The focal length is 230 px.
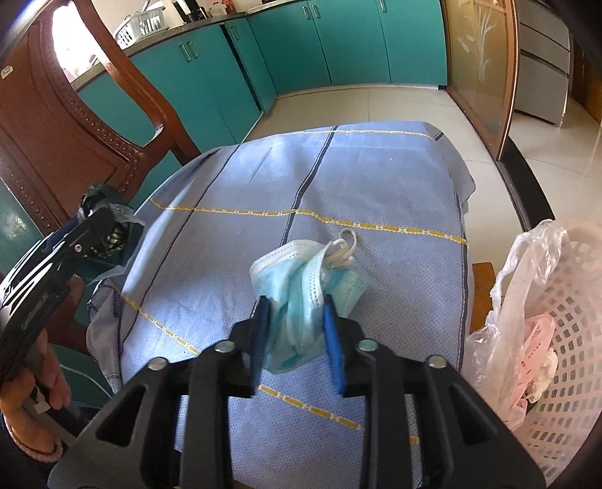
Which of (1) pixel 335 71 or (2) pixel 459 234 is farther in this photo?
(1) pixel 335 71

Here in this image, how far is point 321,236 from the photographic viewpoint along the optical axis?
0.668 ft

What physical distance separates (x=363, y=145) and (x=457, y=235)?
0.160 metres

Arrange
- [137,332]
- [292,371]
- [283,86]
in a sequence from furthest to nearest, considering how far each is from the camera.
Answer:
[283,86] → [137,332] → [292,371]

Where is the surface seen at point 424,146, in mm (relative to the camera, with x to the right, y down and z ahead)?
(150, -117, 229)

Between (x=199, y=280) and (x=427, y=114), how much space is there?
1.351 metres

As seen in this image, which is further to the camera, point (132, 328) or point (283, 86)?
point (283, 86)

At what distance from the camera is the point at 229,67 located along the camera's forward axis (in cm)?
94.0

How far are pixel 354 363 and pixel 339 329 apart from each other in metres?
0.019

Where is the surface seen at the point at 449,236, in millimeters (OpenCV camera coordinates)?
(125, -6, 164)

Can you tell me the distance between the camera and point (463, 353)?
0.372ft

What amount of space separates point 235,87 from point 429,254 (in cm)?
130.5

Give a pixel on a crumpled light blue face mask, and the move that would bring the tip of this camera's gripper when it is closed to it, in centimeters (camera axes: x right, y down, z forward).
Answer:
(305, 286), offset (0.3, -1.5, -1.4)

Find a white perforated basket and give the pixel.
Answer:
(576,339)

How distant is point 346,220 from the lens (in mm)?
206

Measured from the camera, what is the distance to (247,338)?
0.276ft

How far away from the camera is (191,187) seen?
340 mm

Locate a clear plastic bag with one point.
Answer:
(503, 300)

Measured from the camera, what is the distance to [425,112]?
3.276 feet

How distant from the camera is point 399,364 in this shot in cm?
6.5
